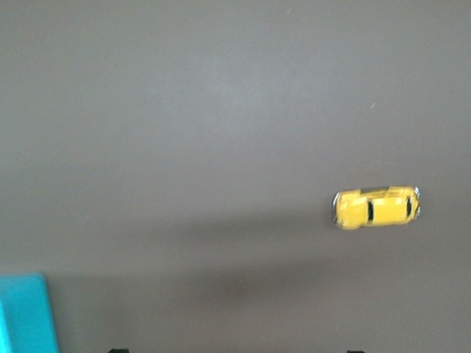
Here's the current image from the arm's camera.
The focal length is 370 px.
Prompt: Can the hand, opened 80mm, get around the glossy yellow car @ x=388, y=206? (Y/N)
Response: Y

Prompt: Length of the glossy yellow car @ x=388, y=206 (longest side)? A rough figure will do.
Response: 110mm

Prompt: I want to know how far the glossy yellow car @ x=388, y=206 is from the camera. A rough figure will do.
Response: 453mm

